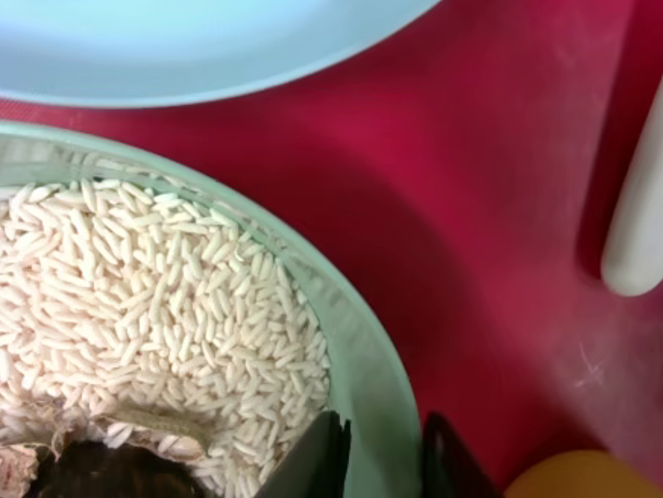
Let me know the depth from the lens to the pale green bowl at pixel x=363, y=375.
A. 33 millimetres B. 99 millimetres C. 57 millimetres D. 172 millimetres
B
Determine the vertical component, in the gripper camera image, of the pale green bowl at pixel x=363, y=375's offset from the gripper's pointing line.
up 8 millimetres
